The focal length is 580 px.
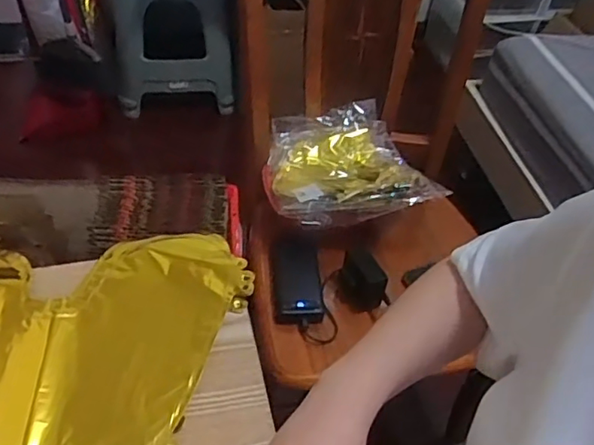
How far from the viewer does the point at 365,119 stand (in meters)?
1.10

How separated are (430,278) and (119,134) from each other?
5.759 ft

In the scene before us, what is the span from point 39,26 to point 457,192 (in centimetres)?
147.9

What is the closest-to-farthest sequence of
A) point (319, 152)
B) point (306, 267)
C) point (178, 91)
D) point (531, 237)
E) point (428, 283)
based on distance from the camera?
point (531, 237), point (428, 283), point (306, 267), point (319, 152), point (178, 91)

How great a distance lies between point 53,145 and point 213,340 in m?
1.75

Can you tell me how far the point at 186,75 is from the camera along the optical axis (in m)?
1.91

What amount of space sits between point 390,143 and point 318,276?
13.31 inches

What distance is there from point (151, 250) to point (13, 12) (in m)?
2.42

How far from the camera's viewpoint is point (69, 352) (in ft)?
1.50

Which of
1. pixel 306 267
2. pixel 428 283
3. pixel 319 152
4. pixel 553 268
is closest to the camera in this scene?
pixel 553 268

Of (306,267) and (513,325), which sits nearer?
(513,325)

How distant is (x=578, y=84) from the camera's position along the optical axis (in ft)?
5.65

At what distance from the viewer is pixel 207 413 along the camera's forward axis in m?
0.44

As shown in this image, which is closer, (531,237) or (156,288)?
(531,237)

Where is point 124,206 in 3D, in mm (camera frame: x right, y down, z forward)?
(-271, -25, 903)

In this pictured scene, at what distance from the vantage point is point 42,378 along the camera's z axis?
438 millimetres

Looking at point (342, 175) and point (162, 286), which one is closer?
point (162, 286)

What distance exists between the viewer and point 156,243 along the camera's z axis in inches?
21.31

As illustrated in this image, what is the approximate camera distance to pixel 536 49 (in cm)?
176.2

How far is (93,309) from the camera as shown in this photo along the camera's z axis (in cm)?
48.2

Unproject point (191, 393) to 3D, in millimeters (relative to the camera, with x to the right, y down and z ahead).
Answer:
(-81, 131, 440)

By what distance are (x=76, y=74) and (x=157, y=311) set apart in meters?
1.54

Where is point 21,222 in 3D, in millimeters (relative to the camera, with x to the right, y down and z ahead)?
(-324, 0, 677)
